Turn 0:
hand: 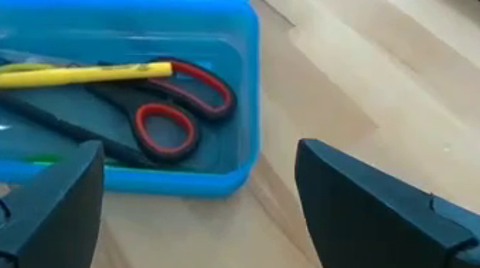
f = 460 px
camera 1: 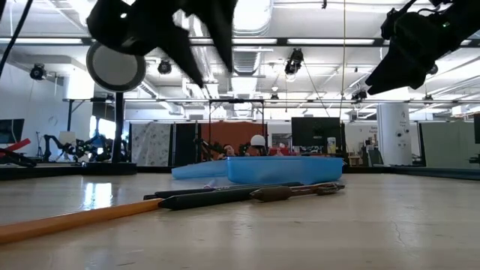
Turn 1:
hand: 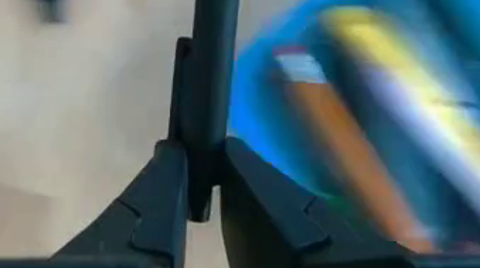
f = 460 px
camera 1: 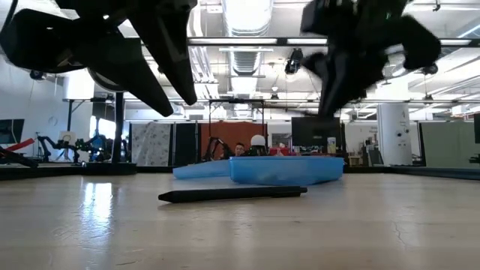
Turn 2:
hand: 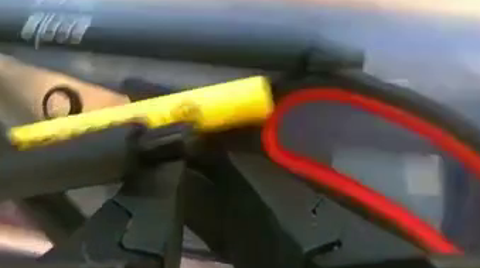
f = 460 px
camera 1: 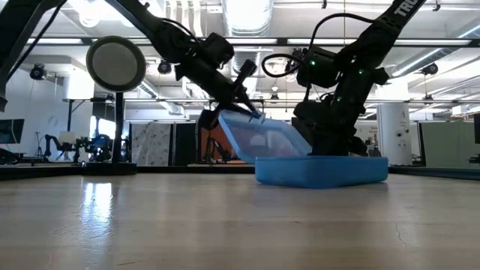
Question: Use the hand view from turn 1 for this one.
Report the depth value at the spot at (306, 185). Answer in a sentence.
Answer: The distance between the lens and the spot at (306, 185) is 8.2 inches.

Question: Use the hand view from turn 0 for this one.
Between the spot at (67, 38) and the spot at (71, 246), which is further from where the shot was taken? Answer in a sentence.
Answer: Measured from the camera, the farther of the spot at (71, 246) and the spot at (67, 38) is the spot at (67, 38).

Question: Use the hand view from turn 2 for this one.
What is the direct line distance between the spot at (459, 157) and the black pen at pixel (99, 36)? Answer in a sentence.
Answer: The actual distance between the spot at (459, 157) and the black pen at pixel (99, 36) is close to 3.3 inches.

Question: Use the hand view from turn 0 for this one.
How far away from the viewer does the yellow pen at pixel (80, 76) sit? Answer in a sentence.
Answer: The picture puts the yellow pen at pixel (80, 76) at a depth of 11.8 inches.

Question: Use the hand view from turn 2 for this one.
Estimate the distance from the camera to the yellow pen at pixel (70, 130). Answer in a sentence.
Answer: The yellow pen at pixel (70, 130) sits 4.2 inches from the camera.

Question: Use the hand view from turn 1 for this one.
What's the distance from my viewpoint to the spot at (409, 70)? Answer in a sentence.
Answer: The z-distance from the camera to the spot at (409, 70) is 8.2 inches.

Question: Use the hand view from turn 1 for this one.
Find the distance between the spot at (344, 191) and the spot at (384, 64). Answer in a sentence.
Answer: Between the spot at (344, 191) and the spot at (384, 64), the distance is 2.2 inches.

